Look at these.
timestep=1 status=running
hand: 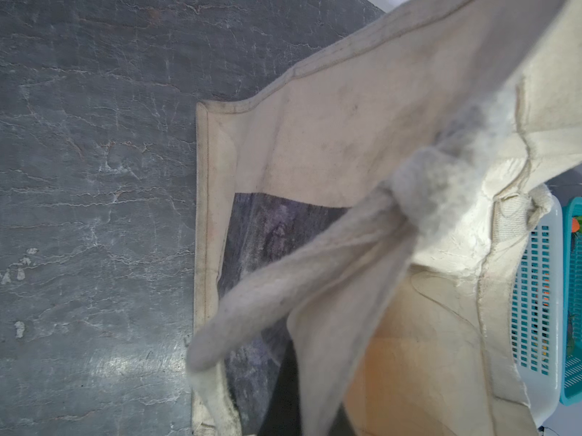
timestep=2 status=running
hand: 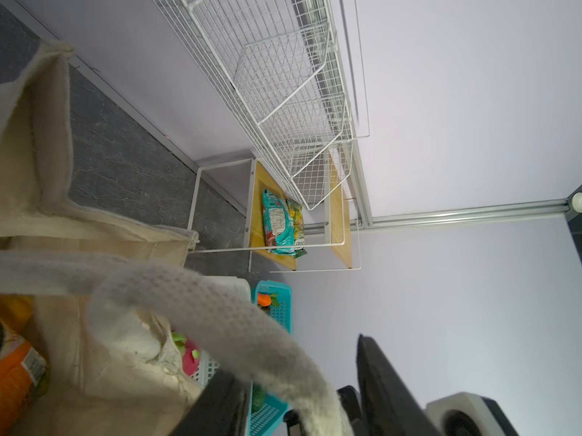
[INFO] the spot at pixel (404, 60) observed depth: 37.9 centimetres
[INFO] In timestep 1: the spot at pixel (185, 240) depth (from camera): 28.8 centimetres
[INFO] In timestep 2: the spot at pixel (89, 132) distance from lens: 40.2 centimetres
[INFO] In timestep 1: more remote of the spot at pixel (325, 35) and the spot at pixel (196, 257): the spot at pixel (325, 35)
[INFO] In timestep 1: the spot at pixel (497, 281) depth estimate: 24.4 centimetres
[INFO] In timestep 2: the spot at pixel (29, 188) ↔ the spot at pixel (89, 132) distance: 34.8 centimetres
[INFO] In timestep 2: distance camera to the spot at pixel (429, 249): 79.2 centimetres
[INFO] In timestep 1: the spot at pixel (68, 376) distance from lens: 25.4 centimetres
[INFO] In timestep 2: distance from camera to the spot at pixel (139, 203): 47.2 centimetres
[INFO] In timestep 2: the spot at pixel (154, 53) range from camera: 40.2 centimetres
